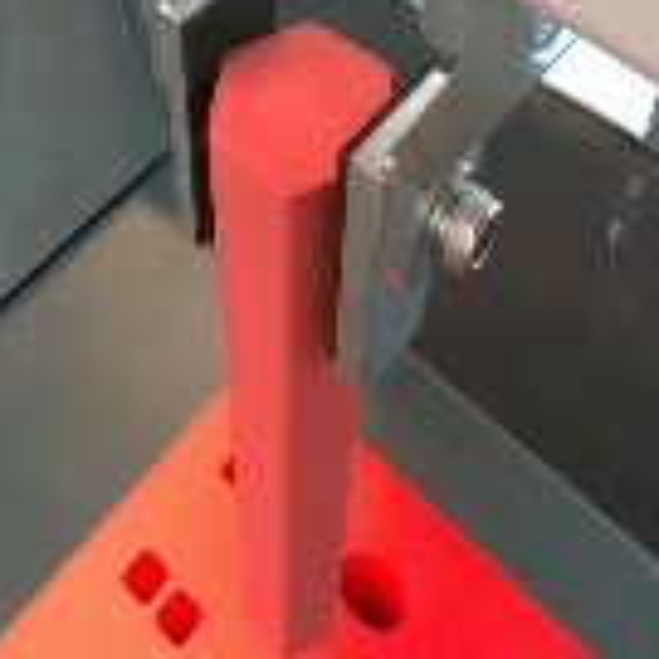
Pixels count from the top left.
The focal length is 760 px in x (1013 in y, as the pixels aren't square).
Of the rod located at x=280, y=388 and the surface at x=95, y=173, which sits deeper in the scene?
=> Of the rod located at x=280, y=388 and the surface at x=95, y=173, the one with the larger depth is the surface at x=95, y=173.
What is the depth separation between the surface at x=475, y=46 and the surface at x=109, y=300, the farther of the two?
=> Subtracting the depth of the surface at x=475, y=46 from that of the surface at x=109, y=300 gives 40.8 cm.
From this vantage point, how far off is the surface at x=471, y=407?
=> The distance from the camera to the surface at x=471, y=407 is 48.0 cm.
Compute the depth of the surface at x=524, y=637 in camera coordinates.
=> The distance between the lens and the surface at x=524, y=637 is 35.5 cm.
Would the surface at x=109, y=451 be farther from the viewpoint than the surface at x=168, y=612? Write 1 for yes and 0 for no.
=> 1
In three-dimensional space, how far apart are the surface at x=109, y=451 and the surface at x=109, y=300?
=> The direct distance between the surface at x=109, y=451 and the surface at x=109, y=300 works out to 9.6 cm.
